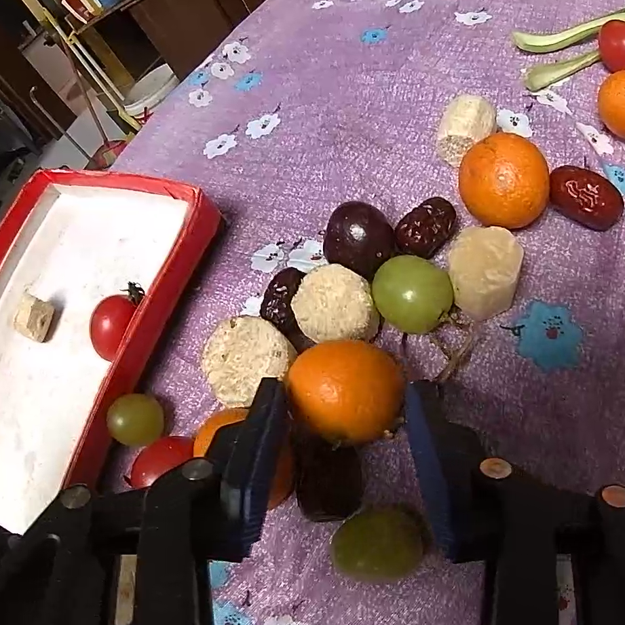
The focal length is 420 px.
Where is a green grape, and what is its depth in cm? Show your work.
Pixel: (412, 292)
Endpoints: (377, 270), (443, 314)
Size in the image = √((443 − 377)² + (314 − 270)²) = 79 px
True size ≈ 2.7 cm
Distance from the camera = focal length × true size ÷ size in the image = 420 × 2.7 ÷ 79 = 14.4 cm
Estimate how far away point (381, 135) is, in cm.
20.5
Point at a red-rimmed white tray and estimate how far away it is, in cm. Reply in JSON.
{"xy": [9, 427], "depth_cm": 18.8}
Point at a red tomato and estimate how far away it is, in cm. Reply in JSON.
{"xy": [623, 47], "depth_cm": 15.8}
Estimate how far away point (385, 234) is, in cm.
15.2
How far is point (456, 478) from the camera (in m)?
0.076
